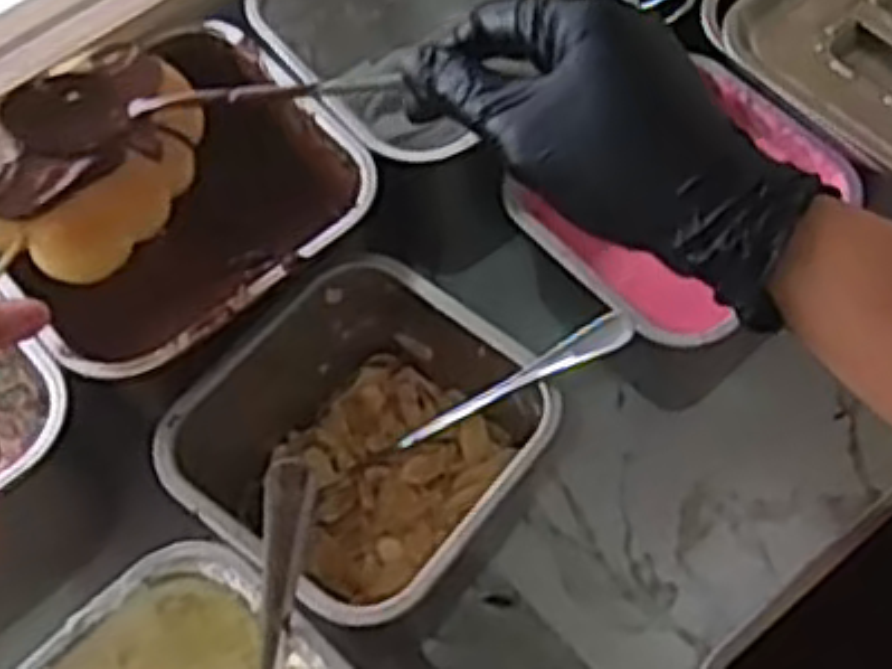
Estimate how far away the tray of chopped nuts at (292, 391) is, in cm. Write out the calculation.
Edges: (462, 303), (250, 560)
True span ≈ 13.0 cm
Span in the image = √((462 − 250)² + (560 − 303)²) = 333 px
Focal length ≈ 1310 px
Distance = focal length × true span ÷ span in the image = 1310 × 13.0 ÷ 333 = 51.1 cm
